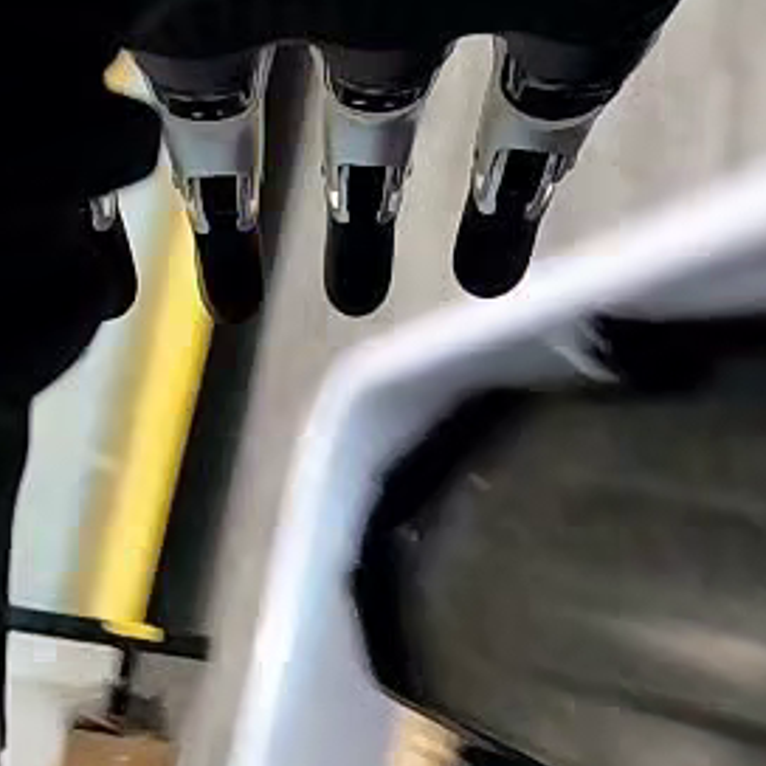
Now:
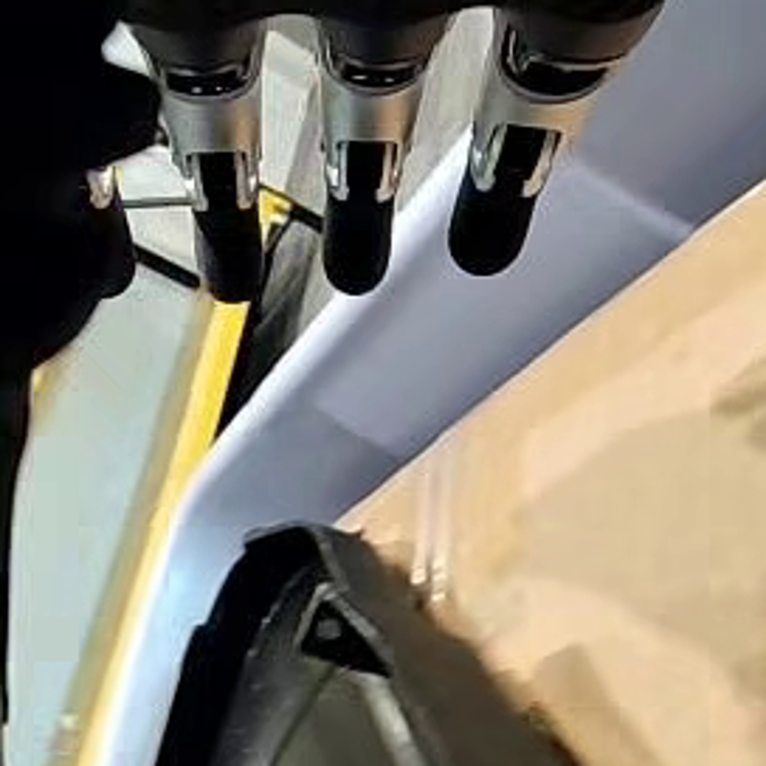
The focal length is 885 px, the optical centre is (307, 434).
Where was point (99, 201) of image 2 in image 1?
on the gripper
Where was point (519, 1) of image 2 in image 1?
on the gripper
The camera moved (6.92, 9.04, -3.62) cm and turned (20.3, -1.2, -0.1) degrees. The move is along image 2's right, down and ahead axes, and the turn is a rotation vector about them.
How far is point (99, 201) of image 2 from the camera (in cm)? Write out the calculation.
In image 1: it moves with the camera, so can't triangulate
Depth ≈ 6.5 cm
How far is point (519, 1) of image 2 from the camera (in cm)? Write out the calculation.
In image 1: it moves with the camera, so can't triangulate
Depth ≈ 8.3 cm
